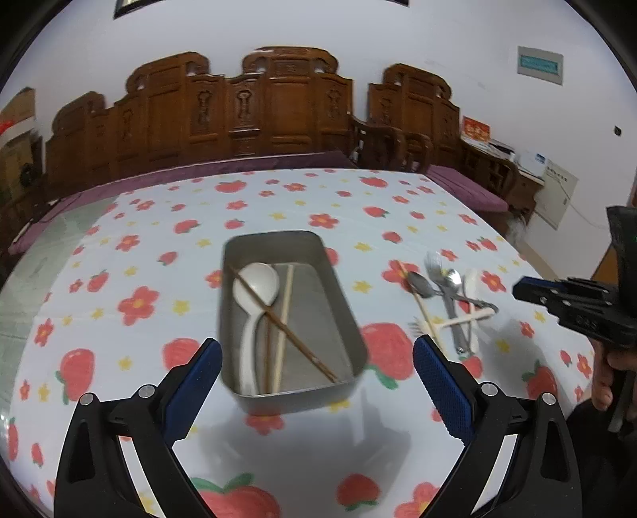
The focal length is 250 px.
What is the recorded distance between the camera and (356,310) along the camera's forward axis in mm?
294

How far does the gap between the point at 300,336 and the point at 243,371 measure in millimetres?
77

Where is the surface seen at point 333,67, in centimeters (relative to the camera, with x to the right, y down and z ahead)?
(8.3, -111.9, 100.5)

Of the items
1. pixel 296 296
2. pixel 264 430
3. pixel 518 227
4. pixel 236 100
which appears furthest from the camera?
pixel 518 227

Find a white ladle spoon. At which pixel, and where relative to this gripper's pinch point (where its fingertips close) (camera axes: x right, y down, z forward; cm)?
(255, 285), offset (-7.4, -1.8, 15.1)

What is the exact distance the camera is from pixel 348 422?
7.49 inches

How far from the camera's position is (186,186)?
56.7cm

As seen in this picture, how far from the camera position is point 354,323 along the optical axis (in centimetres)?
21.7

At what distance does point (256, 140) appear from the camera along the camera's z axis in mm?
1130

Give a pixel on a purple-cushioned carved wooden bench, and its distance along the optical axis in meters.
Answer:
(239, 120), 1.060 meters

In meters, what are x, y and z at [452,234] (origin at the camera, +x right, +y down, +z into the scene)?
(0.289, -0.079, 0.464)

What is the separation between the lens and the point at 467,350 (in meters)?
0.250

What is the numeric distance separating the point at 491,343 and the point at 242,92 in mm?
1419

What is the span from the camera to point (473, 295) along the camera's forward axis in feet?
1.047

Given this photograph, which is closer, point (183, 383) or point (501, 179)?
point (183, 383)

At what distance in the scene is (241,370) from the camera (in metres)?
0.202

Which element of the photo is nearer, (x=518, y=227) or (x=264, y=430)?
(x=264, y=430)

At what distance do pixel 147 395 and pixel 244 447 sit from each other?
15.0cm

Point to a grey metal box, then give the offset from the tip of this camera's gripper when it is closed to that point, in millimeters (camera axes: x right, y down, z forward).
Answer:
[342, 319], offset (26, 15, 117)

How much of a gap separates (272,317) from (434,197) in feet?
1.897

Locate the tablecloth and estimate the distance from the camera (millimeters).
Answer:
[279, 199], 507 millimeters
